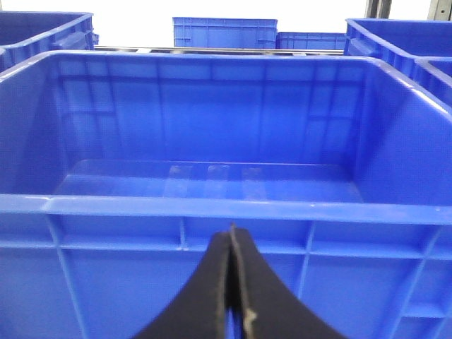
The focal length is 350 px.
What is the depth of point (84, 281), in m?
0.209
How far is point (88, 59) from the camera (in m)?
0.445
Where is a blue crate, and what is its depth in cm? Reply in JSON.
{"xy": [193, 32], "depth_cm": 144.0}
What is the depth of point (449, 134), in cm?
28.6
